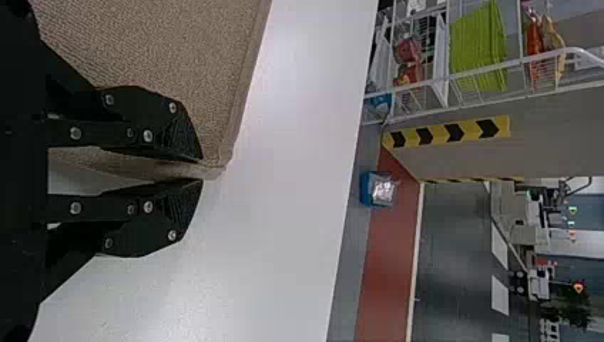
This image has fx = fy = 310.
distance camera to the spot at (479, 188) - 194.7 inches
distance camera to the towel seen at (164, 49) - 8.1 inches
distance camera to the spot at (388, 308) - 85.6 inches
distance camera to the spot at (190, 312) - 8.2 inches
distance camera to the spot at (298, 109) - 12.1 inches
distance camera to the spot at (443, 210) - 136.3 inches
